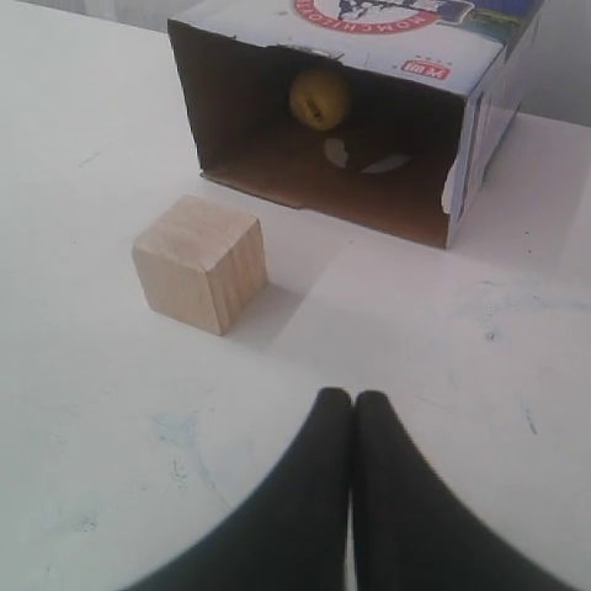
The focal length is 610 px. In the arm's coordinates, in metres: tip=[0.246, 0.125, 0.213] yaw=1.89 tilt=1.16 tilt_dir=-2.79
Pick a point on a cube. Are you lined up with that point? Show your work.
Cube: at (200, 257)
Where the gripper would land if lowered straight down: below the image
Gap right in the image ≈ -0.104 m
Gap up in the image ≈ 0.215 m
Image right, in the arm's axes = (cos(yaw), sin(yaw)) = (cos(1.89), sin(1.89)) = (-0.314, 0.949)
Image up, in the arm's axes = (-sin(yaw), cos(yaw)) = (-0.949, -0.314)
Move = gap right × image right + gap up × image up = -0.104 × (-0.314, 0.949) + 0.215 × (-0.949, -0.314) = (-0.171, -0.166) m
Goal = tip + move = (0.246, 0.125) + (-0.171, -0.166) = (0.075, -0.041) m
Length of the move = √((-0.171)² + (-0.166)²) = 0.238 m
Lined up (within 0.02 m)? 0.238 ≥ 0.02, so no
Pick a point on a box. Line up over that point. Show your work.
Box: at (435, 70)
Where the gripper would land if lowered straight down: below the image
Gap right in the image ≈ 0.051 m
Gap up in the image ≈ 0.326 m
Image right, in the arm's axes = (cos(yaw), sin(yaw)) = (cos(1.89), sin(1.89)) = (-0.314, 0.949)
Image up, in the arm's axes = (-sin(yaw), cos(yaw)) = (-0.949, -0.314)
Move = gap right × image right + gap up × image up = 0.051 × (-0.314, 0.949) + 0.326 × (-0.949, -0.314) = (-0.325, -0.054) m
Goal = tip + move = (0.246, 0.125) + (-0.325, -0.054) = (-0.079, 0.071) m
Length of the move = √((-0.325)² + (-0.054)²) = 0.329 m
Lined up before moving (within 0.02 m)? 0.329 ≥ 0.02, so no
